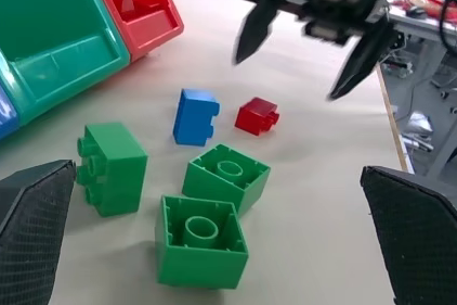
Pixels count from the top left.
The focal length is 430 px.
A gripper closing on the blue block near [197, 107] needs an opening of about 0.022 metres.
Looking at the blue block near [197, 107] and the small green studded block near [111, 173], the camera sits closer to the small green studded block.
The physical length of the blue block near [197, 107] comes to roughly 0.034 metres.
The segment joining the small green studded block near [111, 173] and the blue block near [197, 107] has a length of 0.092 metres.
